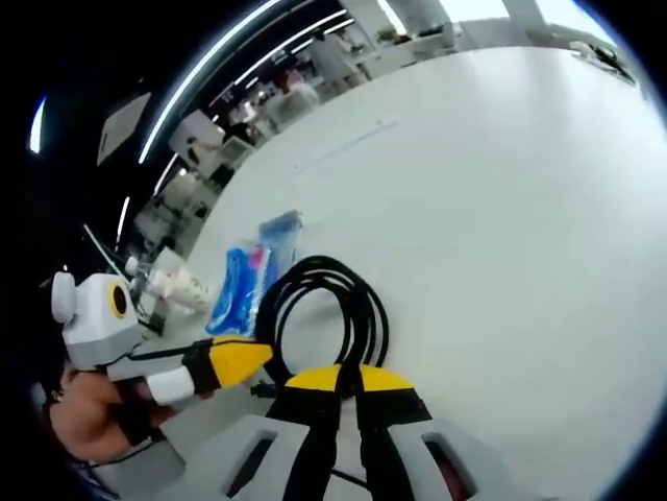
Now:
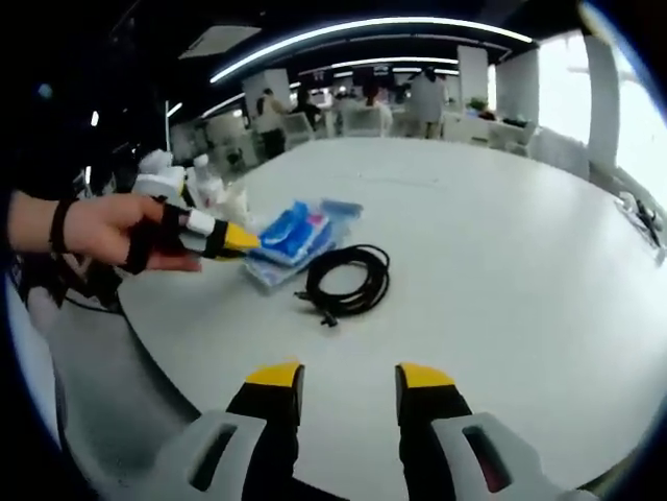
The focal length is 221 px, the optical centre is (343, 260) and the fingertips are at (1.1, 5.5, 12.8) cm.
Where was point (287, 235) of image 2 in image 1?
[231, 302]
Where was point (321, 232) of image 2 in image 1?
[266, 271]
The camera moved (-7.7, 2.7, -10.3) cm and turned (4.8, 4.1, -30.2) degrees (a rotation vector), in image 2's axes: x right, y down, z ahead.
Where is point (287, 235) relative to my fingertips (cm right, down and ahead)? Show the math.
Match in image 1: (231, 302)
Lens distortion: too large to triangulate
Depth by eye ≈ 32.8 cm
Right of the camera ≈ -8.7 cm
Down from the camera ≈ -3.8 cm
From the fingertips = (right, down, depth) - fingertips = (-8.7, -3.8, 32.8) - (1.1, 5.5, 12.8) = (-9.8, -9.3, 20.0) cm
If I closed now, would that point be between the fingertips? no
